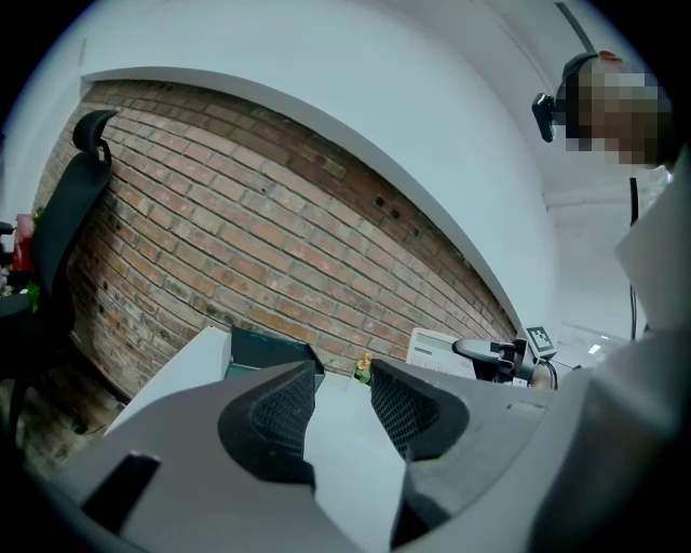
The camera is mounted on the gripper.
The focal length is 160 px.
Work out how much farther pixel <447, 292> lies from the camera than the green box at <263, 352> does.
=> 34.7 centimeters
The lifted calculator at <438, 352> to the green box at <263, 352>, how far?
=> 38.7 centimeters
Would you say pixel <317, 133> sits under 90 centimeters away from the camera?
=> yep
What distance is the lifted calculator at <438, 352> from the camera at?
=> 24.8 centimeters
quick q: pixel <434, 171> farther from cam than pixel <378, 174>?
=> nope
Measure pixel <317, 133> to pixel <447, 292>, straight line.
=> 86.3 centimeters
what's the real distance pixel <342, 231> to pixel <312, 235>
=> 10.1 centimeters
